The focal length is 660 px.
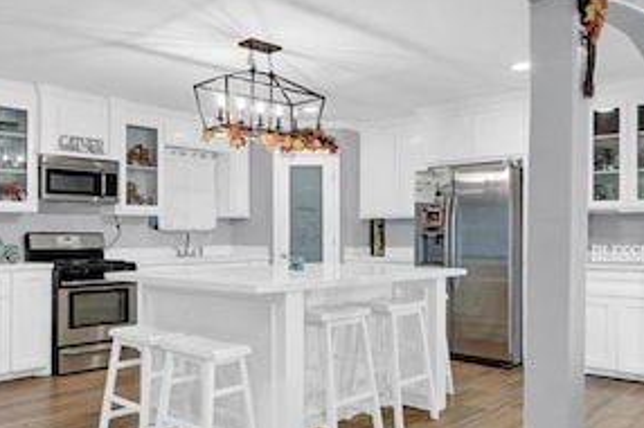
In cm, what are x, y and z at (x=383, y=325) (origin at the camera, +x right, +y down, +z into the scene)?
(36, 70, 415)

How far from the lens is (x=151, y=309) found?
12.5 ft

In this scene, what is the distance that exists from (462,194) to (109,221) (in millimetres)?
3193

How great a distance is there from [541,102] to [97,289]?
12.5 ft

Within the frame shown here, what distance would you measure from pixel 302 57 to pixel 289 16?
85 centimetres

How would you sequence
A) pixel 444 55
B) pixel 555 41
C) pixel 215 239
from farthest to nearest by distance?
pixel 215 239, pixel 444 55, pixel 555 41

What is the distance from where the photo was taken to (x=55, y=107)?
513 centimetres

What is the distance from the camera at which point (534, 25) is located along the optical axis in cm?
265

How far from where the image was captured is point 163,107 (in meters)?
5.96

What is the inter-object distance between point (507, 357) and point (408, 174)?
2001mm

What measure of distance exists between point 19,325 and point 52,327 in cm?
29

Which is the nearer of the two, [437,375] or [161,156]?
[437,375]

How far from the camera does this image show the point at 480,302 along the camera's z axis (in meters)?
5.78

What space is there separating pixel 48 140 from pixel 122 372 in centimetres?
195

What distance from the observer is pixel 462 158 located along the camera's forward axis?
6.19 m

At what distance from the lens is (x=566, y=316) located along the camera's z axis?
2537 millimetres

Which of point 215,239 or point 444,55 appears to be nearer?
point 444,55

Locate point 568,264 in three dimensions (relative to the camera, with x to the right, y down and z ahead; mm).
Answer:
(897, 192, 2555)

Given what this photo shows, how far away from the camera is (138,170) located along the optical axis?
5.94 metres

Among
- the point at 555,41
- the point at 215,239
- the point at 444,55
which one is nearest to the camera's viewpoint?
the point at 555,41

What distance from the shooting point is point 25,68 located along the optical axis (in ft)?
15.0

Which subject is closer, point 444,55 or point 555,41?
point 555,41

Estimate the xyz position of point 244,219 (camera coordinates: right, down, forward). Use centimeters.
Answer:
(-89, 7, 719)
